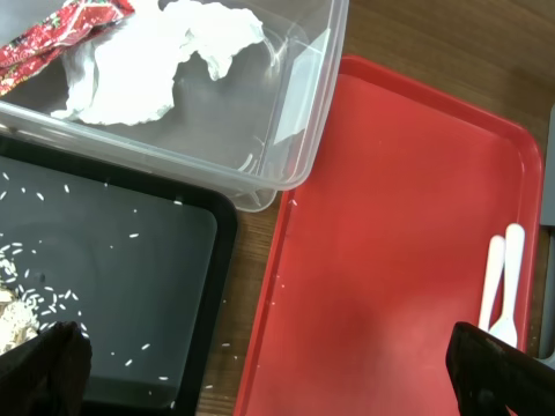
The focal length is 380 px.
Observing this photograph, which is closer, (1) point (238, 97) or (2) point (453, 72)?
(1) point (238, 97)

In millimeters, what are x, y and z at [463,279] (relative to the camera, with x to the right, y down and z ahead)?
(196, 75, 399)

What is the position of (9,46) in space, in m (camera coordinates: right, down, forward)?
(-0.198, -0.119, 0.271)

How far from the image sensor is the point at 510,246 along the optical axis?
16.31 inches

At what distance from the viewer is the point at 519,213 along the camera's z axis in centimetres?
43.3

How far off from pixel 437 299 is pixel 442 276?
0.080 ft

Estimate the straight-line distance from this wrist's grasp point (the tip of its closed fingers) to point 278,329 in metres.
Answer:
0.247

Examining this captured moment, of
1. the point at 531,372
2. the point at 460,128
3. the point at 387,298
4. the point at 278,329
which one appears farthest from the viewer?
the point at 460,128

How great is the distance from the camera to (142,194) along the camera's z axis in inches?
12.05

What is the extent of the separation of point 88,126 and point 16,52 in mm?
69

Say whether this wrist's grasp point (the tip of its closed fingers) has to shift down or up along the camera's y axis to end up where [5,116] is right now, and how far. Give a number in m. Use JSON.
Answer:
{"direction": "up", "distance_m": 0.084}

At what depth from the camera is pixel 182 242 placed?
1.025 feet

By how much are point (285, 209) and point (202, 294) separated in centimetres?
10.3

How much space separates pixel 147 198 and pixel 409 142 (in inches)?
10.57

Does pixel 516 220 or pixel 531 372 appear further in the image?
pixel 516 220

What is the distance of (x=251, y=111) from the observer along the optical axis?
13.48 inches

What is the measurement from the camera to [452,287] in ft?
1.293

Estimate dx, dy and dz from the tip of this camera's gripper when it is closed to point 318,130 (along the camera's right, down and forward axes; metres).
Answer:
(0.030, -0.086, 0.156)

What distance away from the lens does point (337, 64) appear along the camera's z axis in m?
0.261

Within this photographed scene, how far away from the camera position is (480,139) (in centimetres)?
42.6

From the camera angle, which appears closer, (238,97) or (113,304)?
(113,304)

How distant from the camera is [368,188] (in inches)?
14.76

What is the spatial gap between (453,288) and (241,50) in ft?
1.036

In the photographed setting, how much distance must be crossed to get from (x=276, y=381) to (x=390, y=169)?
23.1cm

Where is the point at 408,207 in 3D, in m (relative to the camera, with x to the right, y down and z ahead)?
(0.134, -0.001, 0.388)

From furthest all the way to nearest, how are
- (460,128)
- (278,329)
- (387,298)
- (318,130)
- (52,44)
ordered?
1. (460,128)
2. (387,298)
3. (278,329)
4. (52,44)
5. (318,130)

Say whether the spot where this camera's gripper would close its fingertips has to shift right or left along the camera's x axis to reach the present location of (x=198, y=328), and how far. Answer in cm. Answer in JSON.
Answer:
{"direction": "left", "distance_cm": 6.2}
